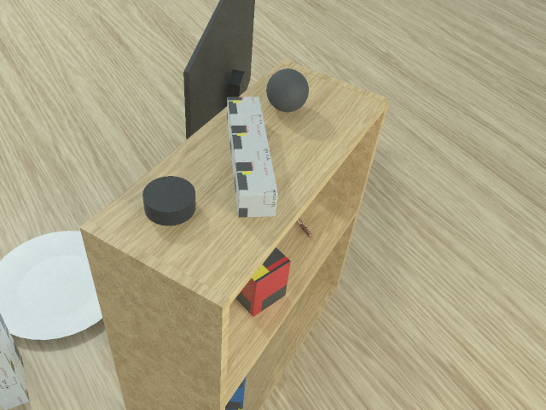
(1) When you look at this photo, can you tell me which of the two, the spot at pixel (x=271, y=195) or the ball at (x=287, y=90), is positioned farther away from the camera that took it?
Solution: The ball at (x=287, y=90).
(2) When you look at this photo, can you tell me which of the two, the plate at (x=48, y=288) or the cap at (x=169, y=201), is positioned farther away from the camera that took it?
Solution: The plate.
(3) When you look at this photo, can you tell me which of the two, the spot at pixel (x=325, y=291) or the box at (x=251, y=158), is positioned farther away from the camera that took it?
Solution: The spot at pixel (x=325, y=291).
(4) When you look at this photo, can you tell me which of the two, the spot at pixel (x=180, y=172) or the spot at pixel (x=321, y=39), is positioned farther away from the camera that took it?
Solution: The spot at pixel (x=321, y=39).
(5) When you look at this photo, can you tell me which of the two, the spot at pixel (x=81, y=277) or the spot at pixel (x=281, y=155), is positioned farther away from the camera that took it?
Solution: The spot at pixel (x=81, y=277).
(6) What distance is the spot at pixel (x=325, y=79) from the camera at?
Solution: 79.5 centimetres.
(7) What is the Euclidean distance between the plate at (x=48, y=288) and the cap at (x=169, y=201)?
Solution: 58.6 centimetres.
